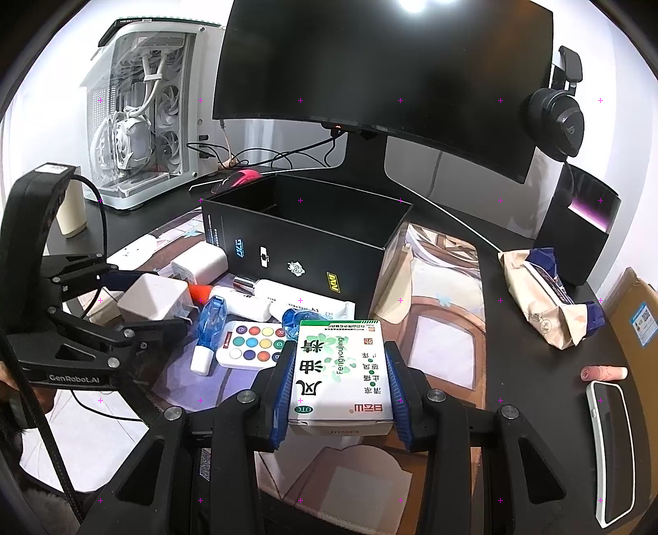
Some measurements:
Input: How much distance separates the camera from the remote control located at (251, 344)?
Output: about 16.4cm
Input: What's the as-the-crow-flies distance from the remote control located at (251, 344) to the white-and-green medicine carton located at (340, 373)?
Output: about 8.9cm
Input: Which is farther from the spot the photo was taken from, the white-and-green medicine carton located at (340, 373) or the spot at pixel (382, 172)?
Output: the spot at pixel (382, 172)
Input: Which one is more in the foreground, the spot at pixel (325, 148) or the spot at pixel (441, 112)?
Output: the spot at pixel (441, 112)
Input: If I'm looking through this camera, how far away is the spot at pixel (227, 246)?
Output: about 21.3cm
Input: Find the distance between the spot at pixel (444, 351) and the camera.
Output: about 18.8cm
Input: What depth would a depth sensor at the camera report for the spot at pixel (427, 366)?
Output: about 17.5cm
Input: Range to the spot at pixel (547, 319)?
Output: about 20.7cm
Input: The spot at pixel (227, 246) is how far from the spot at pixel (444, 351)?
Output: about 21.0cm
